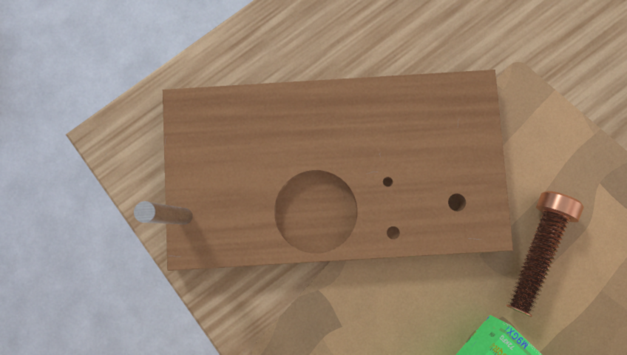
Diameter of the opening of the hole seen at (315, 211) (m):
0.05 m
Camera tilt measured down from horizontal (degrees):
84°
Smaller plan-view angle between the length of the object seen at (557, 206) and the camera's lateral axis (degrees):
66°
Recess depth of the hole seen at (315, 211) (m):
0.01 m
